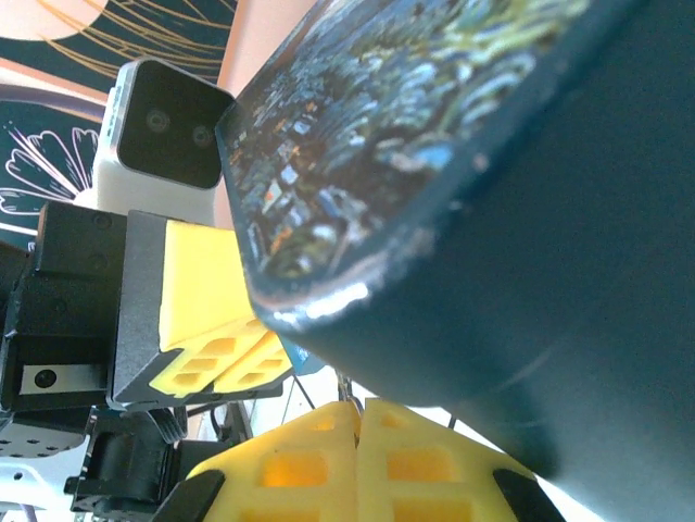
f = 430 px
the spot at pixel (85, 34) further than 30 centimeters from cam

Yes

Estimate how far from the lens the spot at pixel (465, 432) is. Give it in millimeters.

The depth is 175 millimeters.

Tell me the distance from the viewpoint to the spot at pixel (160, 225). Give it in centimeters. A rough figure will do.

Close to 12 centimeters.

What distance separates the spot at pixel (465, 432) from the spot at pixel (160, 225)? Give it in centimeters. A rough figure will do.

Around 14 centimeters.

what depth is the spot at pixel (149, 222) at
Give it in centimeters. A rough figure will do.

Somewhere near 12 centimeters.

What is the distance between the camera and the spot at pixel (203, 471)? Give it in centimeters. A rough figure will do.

I'd estimate 6 centimeters.

